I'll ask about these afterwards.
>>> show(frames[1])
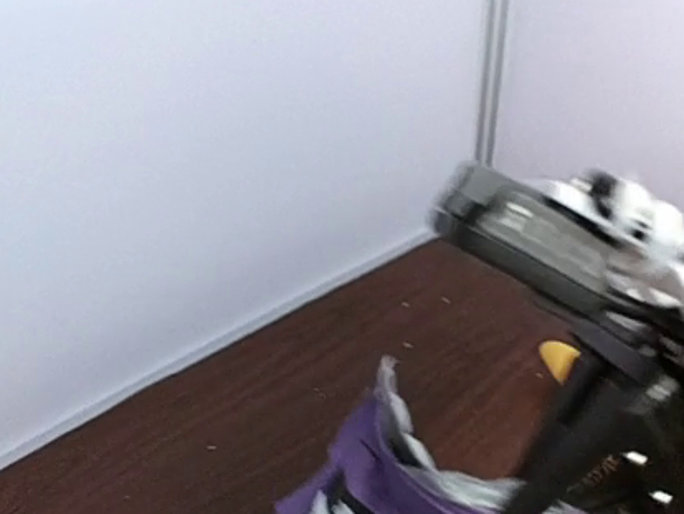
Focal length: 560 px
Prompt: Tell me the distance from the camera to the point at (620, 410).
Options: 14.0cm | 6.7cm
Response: 14.0cm

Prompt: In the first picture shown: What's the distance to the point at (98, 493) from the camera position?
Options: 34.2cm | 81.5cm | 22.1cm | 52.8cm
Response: 52.8cm

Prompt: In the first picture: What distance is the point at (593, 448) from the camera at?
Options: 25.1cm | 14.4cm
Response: 14.4cm

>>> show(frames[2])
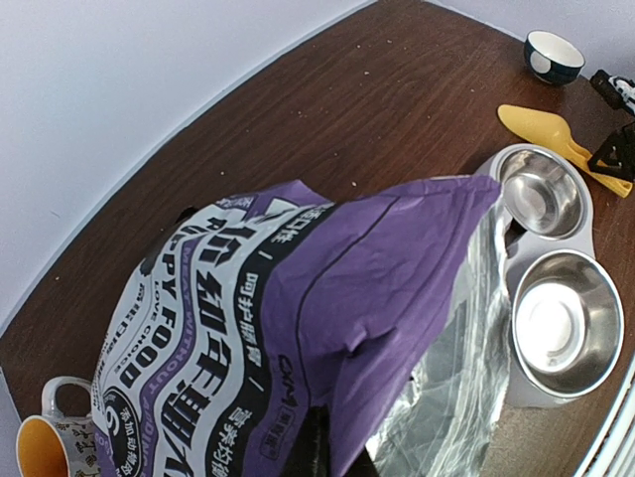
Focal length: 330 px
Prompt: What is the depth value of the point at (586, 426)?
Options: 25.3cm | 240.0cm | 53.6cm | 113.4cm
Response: 25.3cm

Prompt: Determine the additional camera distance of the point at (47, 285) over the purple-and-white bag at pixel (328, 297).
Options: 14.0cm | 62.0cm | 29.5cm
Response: 29.5cm

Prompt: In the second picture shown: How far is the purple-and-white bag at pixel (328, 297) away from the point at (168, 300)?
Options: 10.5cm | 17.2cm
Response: 10.5cm

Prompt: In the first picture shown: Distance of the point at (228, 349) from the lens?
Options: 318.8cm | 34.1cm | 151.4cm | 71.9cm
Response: 71.9cm

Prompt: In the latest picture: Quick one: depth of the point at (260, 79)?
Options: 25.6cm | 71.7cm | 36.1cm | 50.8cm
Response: 50.8cm

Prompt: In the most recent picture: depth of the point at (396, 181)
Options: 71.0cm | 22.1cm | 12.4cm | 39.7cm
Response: 39.7cm

